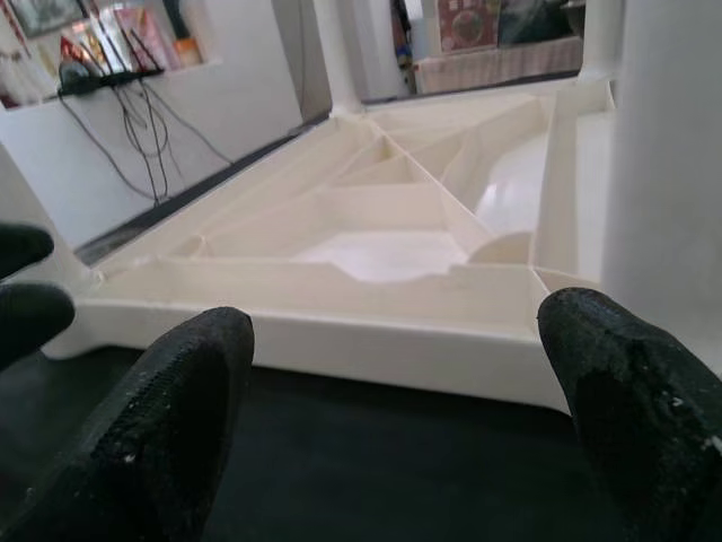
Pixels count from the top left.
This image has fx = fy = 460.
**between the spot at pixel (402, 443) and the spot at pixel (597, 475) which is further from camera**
the spot at pixel (402, 443)

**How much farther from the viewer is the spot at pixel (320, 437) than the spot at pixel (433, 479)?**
2.6 cm

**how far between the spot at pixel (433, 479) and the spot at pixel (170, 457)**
11.9 cm

